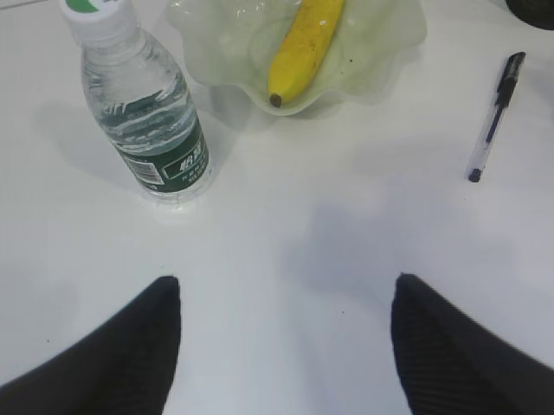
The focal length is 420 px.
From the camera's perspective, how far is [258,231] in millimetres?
333

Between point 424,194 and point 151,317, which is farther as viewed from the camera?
point 424,194

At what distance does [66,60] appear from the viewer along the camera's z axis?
413 mm

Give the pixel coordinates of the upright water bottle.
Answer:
[143,112]

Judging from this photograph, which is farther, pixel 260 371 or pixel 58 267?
pixel 58 267

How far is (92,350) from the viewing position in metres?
0.081

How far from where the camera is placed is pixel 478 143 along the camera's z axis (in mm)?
368

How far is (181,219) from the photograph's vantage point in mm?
338

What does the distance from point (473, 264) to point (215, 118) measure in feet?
0.799

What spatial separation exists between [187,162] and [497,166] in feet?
0.832

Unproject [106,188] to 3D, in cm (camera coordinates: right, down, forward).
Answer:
(-14.1, -0.4, 35.1)

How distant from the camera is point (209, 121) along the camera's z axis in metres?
0.380

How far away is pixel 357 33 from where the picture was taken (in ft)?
1.370

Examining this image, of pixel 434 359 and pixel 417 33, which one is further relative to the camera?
pixel 417 33

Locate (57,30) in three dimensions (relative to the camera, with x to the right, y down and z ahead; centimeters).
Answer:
(-22.0, -16.3, 42.9)

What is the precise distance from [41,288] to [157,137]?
154mm

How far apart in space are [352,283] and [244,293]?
0.080m

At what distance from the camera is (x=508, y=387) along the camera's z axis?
6.7 cm
